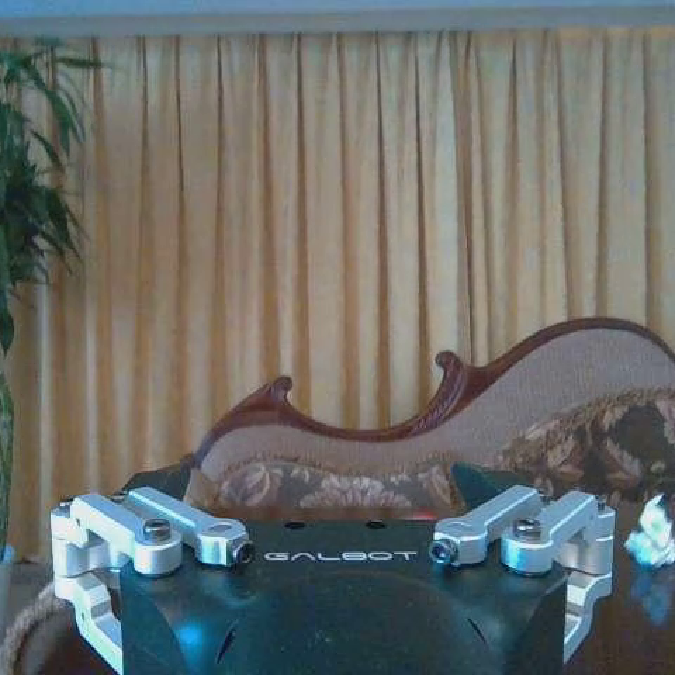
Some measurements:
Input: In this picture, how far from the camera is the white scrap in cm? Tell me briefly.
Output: The distance between the lens and the white scrap is 50.2 centimetres.
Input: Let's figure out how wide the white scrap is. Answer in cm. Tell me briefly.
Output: To fit around the white scrap, the fingers should spread 4.2 centimetres.
